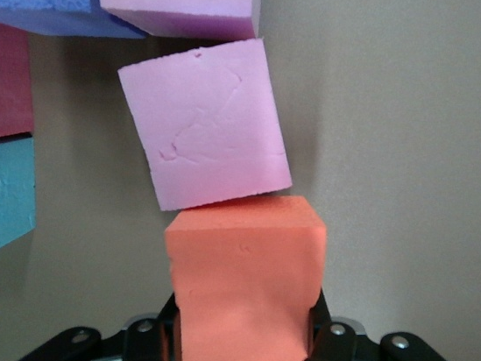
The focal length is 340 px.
Input: Width across the tilted pink block at pixel (208, 134), please.
Output: 0.057 m
Input: At what distance from the camera does the orange block at pixel (245, 274) appear?
Output: 0.124 m
